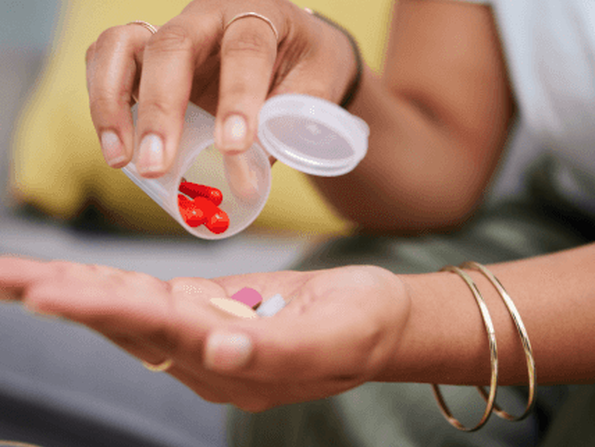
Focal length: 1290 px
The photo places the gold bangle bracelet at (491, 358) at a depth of 52.0 cm.
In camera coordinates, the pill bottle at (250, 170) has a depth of 49.6 cm.
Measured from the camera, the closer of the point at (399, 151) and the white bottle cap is the white bottle cap.
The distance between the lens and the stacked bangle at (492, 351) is 51.5 cm.
